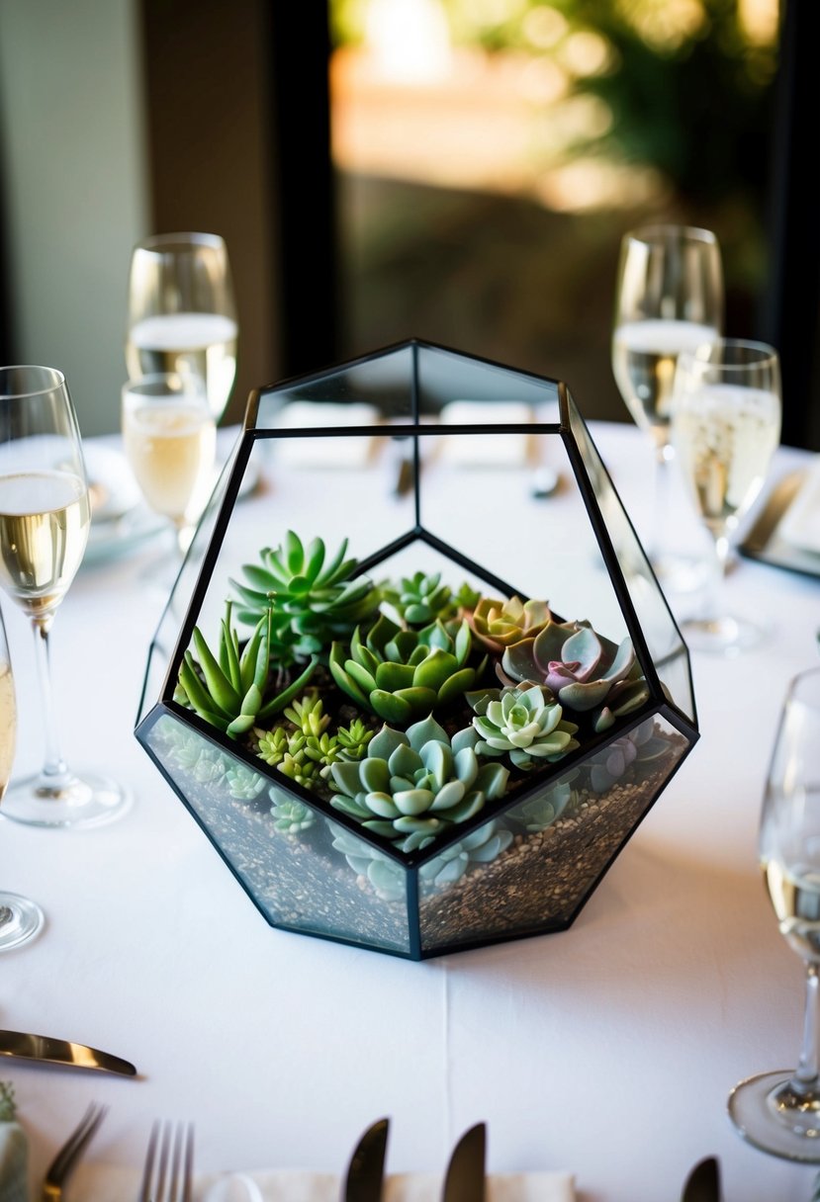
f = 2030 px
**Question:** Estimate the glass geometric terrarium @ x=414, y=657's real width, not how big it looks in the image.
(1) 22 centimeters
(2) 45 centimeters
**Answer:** (1) 22 centimeters

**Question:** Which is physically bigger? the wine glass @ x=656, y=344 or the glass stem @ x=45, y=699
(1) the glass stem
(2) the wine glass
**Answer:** (2) the wine glass

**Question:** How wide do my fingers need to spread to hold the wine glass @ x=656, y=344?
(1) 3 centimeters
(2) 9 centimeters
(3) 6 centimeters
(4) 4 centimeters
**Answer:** (3) 6 centimeters

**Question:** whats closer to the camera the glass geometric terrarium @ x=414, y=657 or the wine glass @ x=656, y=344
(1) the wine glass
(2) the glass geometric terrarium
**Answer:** (2) the glass geometric terrarium

